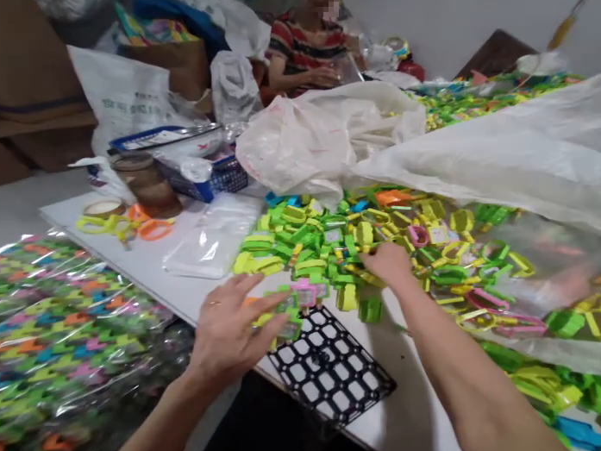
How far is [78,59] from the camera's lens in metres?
1.412

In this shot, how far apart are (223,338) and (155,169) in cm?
47.4

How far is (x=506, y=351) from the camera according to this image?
13.05 inches

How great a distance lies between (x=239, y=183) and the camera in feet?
2.399

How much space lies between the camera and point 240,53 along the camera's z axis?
1734 millimetres

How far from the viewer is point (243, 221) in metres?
0.644

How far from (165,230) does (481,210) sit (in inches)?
25.01

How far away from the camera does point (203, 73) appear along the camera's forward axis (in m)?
1.724

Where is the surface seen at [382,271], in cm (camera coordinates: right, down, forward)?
(12.3, 9.2, 38.3)

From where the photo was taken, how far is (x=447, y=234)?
1.492 feet

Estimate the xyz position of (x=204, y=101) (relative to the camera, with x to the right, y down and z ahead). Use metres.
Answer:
(-0.558, -0.982, 1.789)

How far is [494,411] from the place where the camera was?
0.608 ft

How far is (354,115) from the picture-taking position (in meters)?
0.670

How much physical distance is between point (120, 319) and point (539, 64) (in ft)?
5.884

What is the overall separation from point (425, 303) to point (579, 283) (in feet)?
0.846

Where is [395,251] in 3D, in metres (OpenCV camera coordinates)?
(0.149, 0.054, 0.397)
